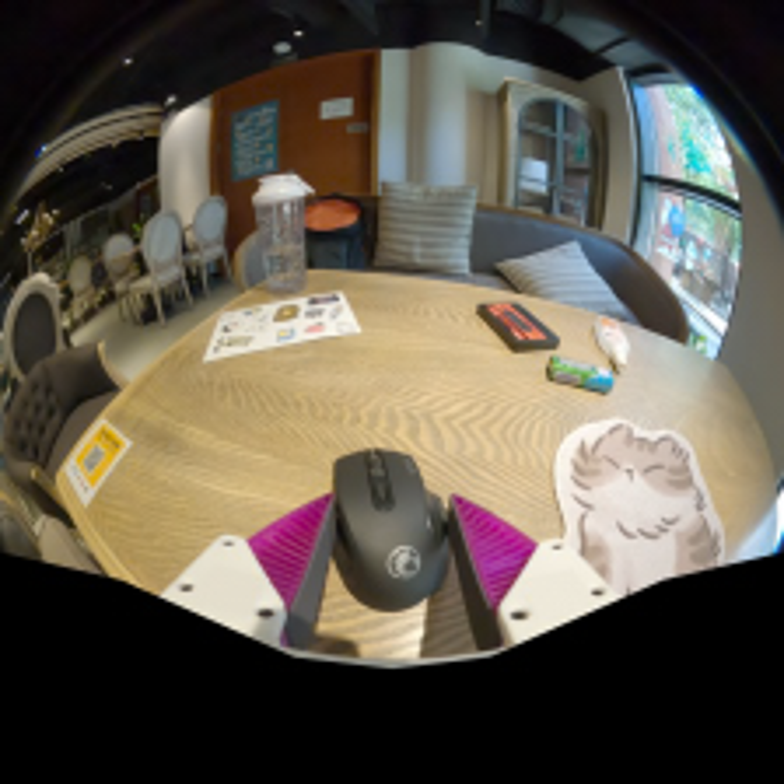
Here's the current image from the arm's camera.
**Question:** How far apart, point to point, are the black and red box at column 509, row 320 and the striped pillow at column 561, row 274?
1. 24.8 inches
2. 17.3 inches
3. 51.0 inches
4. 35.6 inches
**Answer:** 4

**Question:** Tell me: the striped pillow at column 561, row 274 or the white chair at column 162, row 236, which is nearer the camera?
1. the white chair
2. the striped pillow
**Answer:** 2

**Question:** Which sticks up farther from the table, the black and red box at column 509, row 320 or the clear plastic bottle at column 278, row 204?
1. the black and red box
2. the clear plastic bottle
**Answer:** 2

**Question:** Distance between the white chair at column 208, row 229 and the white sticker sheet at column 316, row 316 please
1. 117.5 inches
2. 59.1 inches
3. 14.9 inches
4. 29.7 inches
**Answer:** 1

